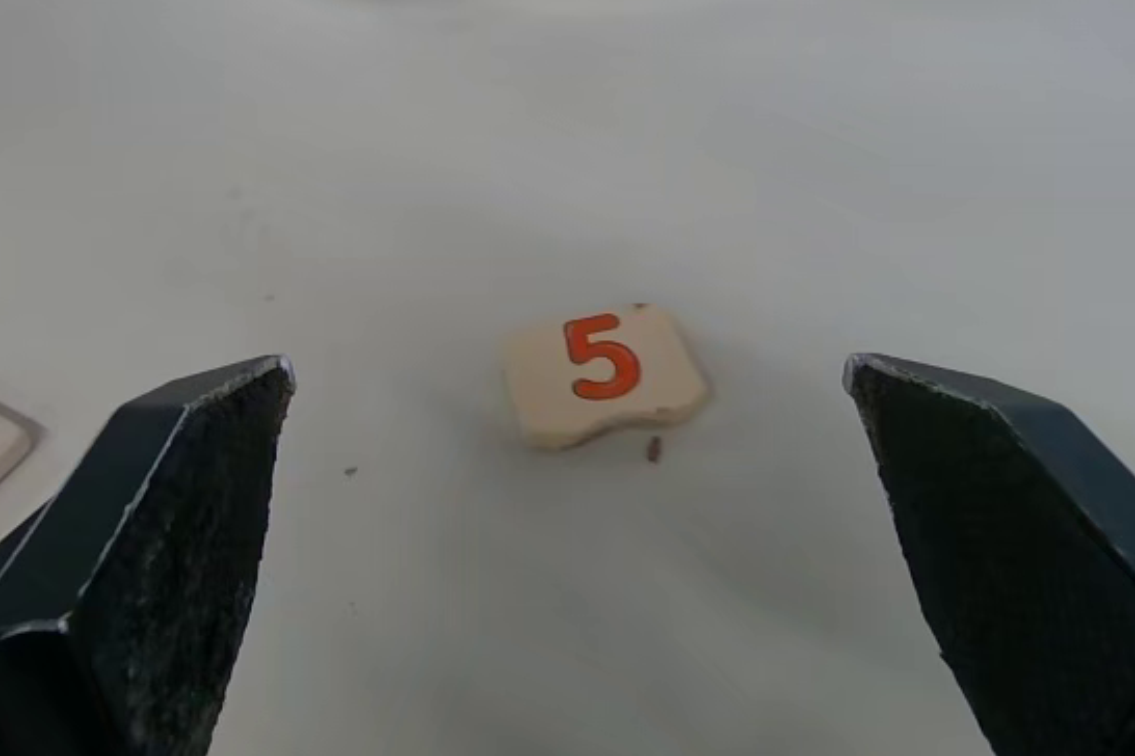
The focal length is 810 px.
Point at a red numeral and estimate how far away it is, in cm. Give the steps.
Pixel: (581, 331)
Endpoints: (572, 361), (632, 353)
Apparent size = √((632 − 572)² + (361 − 353)²) = 61 px
True size ≈ 1.2 cm
Distance = focal length × true size ÷ apparent size = 810 × 1.2 ÷ 61 = 15.9 cm
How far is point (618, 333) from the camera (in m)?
0.162
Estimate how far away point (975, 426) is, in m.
0.076
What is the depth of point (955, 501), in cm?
7.9
